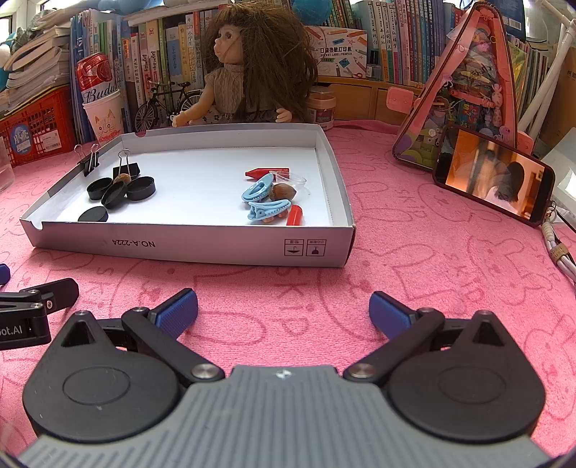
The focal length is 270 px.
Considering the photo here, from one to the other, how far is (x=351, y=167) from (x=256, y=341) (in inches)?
9.52

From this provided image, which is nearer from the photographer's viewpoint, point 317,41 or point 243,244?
point 243,244

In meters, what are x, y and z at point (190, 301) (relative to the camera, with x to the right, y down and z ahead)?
(-0.049, 0.037, 0.130)

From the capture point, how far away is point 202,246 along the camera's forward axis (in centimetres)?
16.9

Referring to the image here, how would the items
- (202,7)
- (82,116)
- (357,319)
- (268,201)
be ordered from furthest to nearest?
(82,116) → (202,7) → (268,201) → (357,319)

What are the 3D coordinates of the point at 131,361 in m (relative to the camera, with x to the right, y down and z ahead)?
(-0.037, 0.032, 0.052)

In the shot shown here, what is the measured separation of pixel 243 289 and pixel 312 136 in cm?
24.8

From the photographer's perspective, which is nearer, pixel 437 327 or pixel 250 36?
pixel 437 327

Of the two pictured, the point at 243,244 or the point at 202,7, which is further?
the point at 202,7

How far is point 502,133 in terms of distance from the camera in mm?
238

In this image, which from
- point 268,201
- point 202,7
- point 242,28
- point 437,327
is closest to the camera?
point 437,327

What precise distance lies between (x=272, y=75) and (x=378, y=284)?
30.3cm

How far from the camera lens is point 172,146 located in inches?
13.66

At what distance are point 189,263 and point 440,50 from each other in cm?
60.4

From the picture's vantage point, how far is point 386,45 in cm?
38.9

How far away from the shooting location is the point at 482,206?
25.5 centimetres

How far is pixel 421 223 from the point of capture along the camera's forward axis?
22.6 centimetres

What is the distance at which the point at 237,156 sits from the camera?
1.065ft

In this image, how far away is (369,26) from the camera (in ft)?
1.222

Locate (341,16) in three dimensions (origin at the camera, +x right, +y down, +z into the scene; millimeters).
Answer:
(110, -417, 394)

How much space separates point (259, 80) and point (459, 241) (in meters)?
0.317

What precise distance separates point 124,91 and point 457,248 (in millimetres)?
602

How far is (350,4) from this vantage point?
389 millimetres
